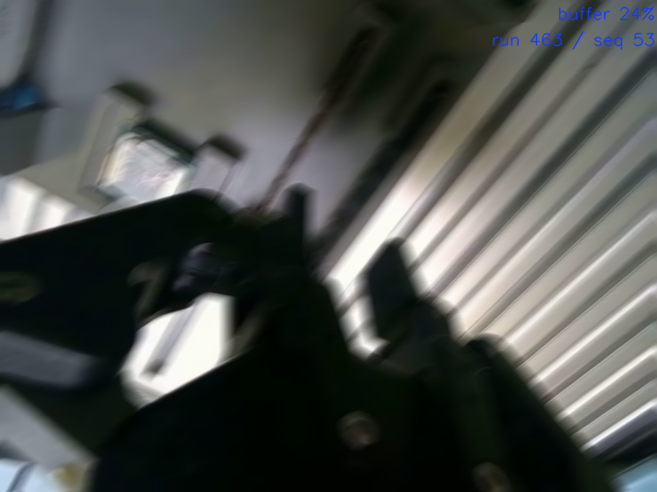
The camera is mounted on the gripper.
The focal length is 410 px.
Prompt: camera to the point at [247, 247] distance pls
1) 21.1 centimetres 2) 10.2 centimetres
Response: 2

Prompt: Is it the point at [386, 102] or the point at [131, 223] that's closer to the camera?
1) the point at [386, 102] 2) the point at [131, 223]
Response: 2

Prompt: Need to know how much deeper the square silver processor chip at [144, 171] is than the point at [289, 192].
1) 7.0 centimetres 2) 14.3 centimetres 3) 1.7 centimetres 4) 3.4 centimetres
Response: 1

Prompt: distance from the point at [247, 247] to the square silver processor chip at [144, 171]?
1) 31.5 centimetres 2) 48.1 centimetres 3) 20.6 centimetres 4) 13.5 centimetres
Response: 4

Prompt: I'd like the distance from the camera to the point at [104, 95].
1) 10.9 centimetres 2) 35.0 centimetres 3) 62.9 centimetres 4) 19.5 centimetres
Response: 4

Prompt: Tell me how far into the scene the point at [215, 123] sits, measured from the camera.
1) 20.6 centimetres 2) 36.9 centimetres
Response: 1

